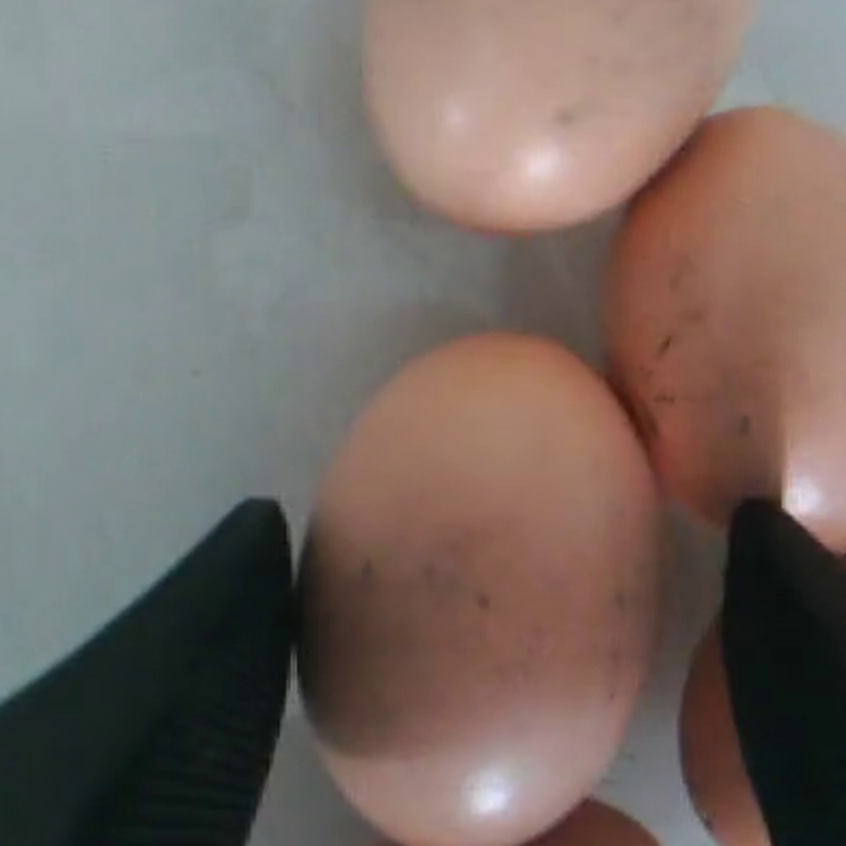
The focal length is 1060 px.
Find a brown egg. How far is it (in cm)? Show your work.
Position in the image: (481, 588)
Endpoints: (302, 593), (657, 593)
Span in the image = 657 - 302 = 355 px
Actual span ≈ 3.7 cm
Distance = focal length * actual span / span in the image = 1060 * 3.7 / 355 = 11.0 cm
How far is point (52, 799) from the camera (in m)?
0.066
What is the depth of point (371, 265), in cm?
14.4
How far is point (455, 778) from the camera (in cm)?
10.0
